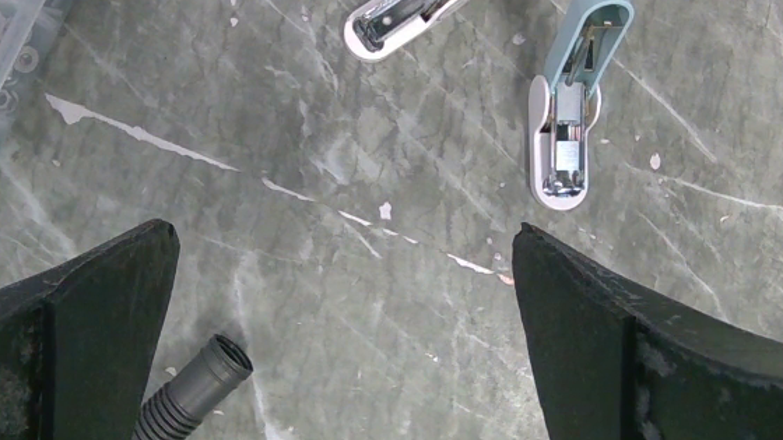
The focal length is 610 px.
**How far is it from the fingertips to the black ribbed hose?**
6.5 inches

